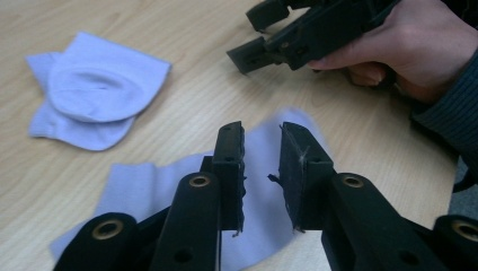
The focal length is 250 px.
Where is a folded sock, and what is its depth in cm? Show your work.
Position in the image: (90, 95)
Opposite edges: (37, 79), (146, 106)
Apparent size = √((146 - 37)² + (106 - 79)²) = 112 px
Actual size ≈ 8.6 cm
Depth = focal length · actual size / apparent size = 250 · 8.6 / 112 = 19.2 cm
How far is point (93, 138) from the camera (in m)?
0.176
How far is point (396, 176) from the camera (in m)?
0.193
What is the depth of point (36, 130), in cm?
17.5
